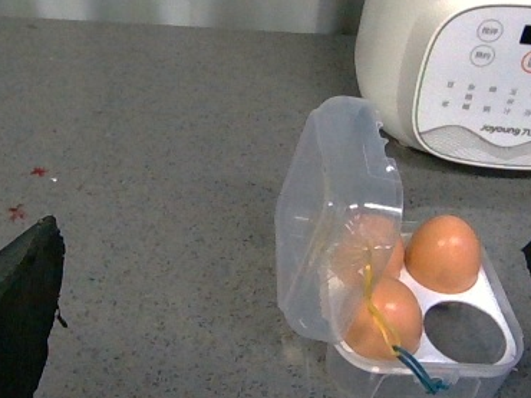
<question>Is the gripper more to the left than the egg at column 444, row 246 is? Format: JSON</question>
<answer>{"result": true}</answer>
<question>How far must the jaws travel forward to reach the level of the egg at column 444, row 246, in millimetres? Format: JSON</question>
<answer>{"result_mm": 165}</answer>
